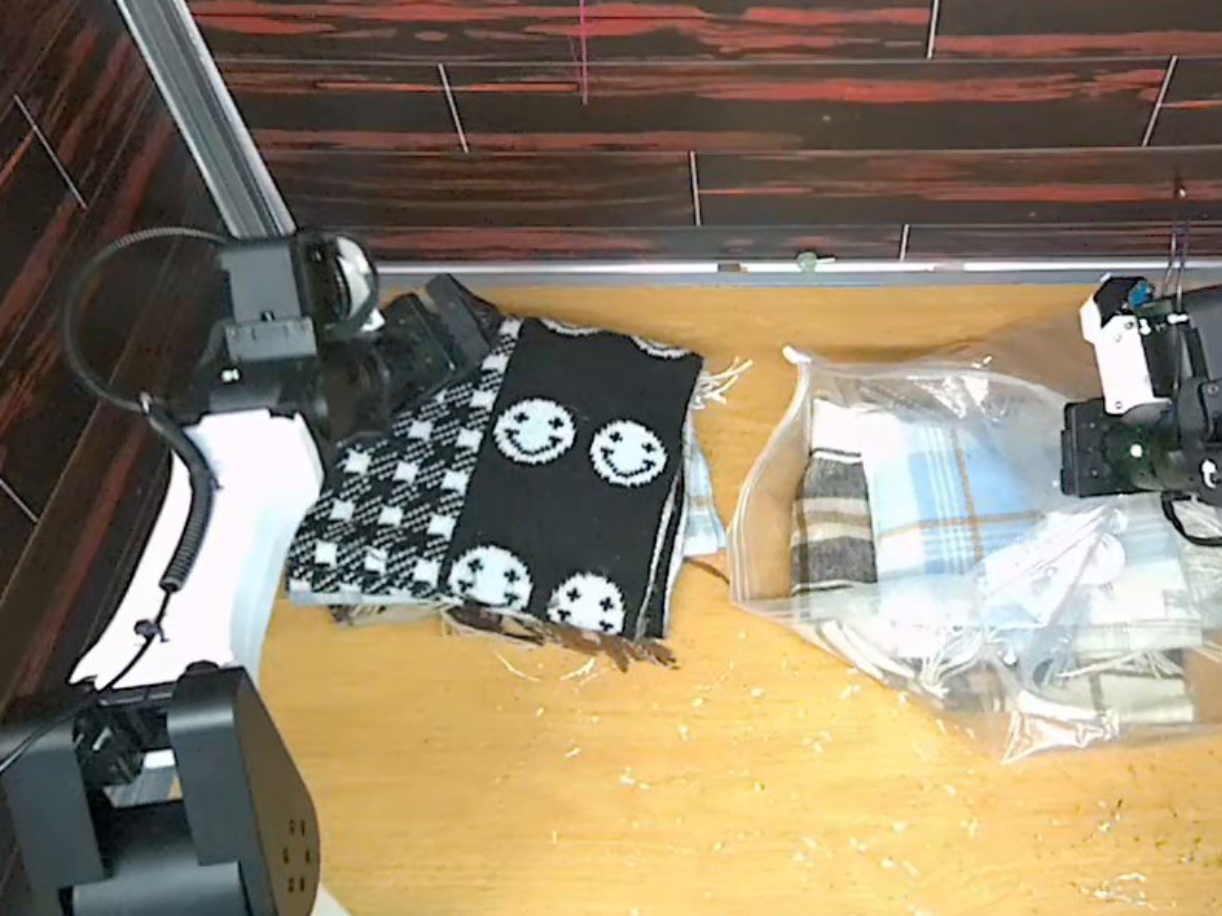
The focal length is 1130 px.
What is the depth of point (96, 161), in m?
0.933
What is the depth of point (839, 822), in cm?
87.3
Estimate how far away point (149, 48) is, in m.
0.999
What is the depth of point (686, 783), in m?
0.887
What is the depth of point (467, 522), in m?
0.910
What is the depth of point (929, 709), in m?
0.902
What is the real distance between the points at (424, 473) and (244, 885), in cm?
49.0
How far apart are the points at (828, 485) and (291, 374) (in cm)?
51.5
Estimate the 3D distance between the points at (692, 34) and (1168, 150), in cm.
48.2
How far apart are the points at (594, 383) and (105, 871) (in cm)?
62.8
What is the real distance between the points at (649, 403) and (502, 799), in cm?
34.6
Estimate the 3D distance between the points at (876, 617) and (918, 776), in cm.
12.6
